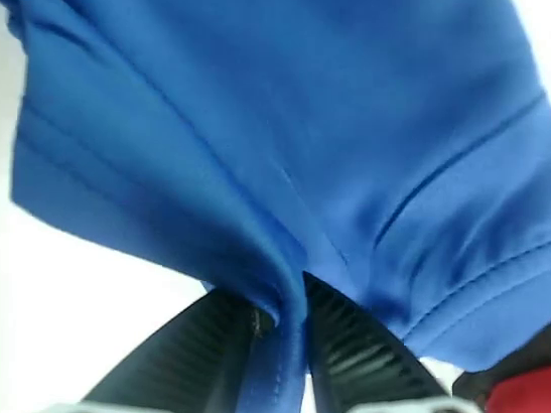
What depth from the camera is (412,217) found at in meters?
0.139

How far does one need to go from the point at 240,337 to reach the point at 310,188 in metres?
0.053

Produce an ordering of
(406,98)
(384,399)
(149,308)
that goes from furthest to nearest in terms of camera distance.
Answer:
1. (149,308)
2. (406,98)
3. (384,399)

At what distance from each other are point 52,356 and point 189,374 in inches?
4.50

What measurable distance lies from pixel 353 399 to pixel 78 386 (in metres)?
0.142

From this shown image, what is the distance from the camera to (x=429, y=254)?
0.467ft

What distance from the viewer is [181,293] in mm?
164

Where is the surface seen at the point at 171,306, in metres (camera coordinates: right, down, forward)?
(-0.037, 0.036, 0.166)

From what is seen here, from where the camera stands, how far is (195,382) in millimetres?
87

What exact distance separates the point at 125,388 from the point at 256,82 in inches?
3.35

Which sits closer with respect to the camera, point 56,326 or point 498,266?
point 498,266

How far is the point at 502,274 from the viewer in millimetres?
139

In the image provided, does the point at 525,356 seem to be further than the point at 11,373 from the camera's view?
No

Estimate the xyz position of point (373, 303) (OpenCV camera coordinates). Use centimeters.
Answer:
(3.2, 3.2, 14.8)

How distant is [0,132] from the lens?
14.4 centimetres

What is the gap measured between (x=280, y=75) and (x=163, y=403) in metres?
0.088

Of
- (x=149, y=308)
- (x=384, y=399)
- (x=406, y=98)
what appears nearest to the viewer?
(x=384, y=399)

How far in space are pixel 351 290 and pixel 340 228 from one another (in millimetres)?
22

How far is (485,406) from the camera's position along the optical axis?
0.476ft

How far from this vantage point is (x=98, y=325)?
17.1 centimetres

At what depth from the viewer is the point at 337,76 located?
0.127m

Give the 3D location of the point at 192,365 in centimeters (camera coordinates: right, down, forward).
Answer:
(-1.6, 3.2, 9.2)

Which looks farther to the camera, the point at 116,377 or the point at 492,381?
the point at 492,381
